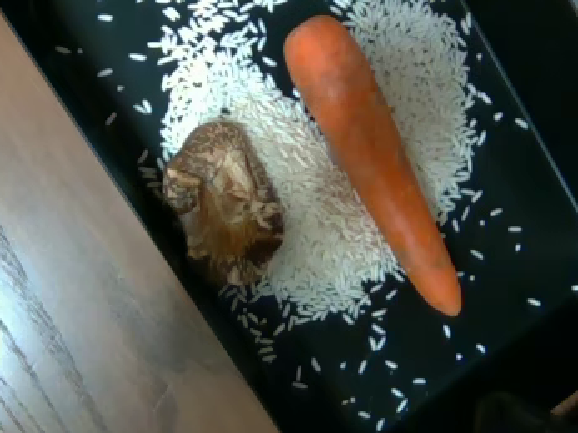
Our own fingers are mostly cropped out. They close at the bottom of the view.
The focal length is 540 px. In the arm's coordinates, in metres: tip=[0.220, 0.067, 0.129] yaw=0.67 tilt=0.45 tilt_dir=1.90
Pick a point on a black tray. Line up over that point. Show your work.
Black tray: at (572, 180)
Going straight down, the gripper lands at: (165, 299)
Error right in the image ≈ 0.189 m
Error up in the image ≈ 0.053 m
Image right, in the arm's axes = (cos(yaw), sin(yaw)) = (cos(0.67), sin(0.67)) = (0.784, 0.621)
Image up, in the arm's axes = (-sin(yaw), cos(yaw)) = (-0.621, 0.784)
Move = error right × image right + error up × image up = 0.189 × (0.784, 0.621) + 0.053 × (-0.621, 0.784) = (0.115, 0.159) m
Target = tip + move = (0.220, 0.067) + (0.115, 0.159) = (0.335, 0.226) m
Length of the move = √(0.115² + 0.159²) = 0.196 m
Lined up already (within 0.02 m)? 0.196 ≥ 0.02, so no
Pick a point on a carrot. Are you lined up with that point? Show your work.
Carrot: at (327, 64)
Going straight down, the gripper lands at: (165, 299)
Error right in the image ≈ 0.060 m
Error up in the image ≈ 0.094 m
Image right, in the arm's axes = (cos(yaw), sin(yaw)) = (cos(0.67), sin(0.67)) = (0.784, 0.621)
Image up, in the arm's axes = (-sin(yaw), cos(yaw)) = (-0.621, 0.784)
Move = error right × image right + error up × image up = 0.060 × (0.784, 0.621) + 0.094 × (-0.621, 0.784) = (-0.011, 0.111) m
Target = tip + move = (0.220, 0.067) + (-0.011, 0.111) = (0.209, 0.178) m
Length of the move = √((-0.011)² + 0.111²) = 0.112 m
Lined up (within 0.02 m)? 0.112 ≥ 0.02, so no
